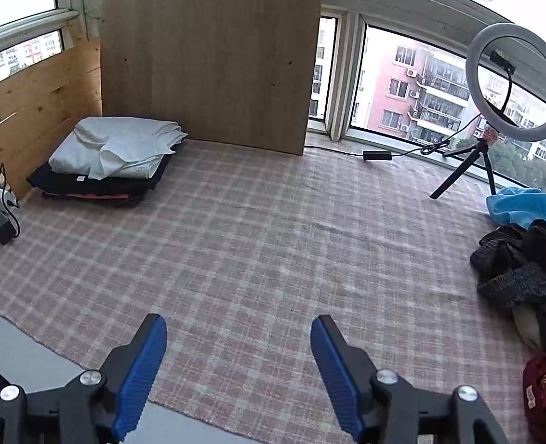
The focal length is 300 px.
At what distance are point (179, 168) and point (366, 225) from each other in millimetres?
366

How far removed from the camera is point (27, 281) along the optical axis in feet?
1.098

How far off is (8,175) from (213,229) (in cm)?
47.5

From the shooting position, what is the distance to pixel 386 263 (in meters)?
0.427

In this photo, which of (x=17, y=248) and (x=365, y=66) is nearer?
(x=17, y=248)

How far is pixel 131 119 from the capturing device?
1.862 ft

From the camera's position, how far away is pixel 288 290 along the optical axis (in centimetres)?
37.7

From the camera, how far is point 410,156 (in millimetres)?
690

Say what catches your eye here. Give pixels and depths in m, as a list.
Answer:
- tripod (484, 149): 0.486 m
- checked cloth (261, 258): 0.412 m

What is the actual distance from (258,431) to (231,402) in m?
0.043

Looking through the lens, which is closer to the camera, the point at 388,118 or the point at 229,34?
the point at 229,34

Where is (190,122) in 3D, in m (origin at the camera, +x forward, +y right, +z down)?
(0.637, -0.184, -0.230)

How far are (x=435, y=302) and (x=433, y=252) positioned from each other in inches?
4.01

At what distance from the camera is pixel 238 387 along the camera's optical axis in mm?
280

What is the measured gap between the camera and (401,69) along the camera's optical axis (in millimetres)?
584

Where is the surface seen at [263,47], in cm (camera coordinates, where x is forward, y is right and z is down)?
(52.4, -0.9, -34.9)

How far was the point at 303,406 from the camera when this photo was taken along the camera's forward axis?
0.270 metres
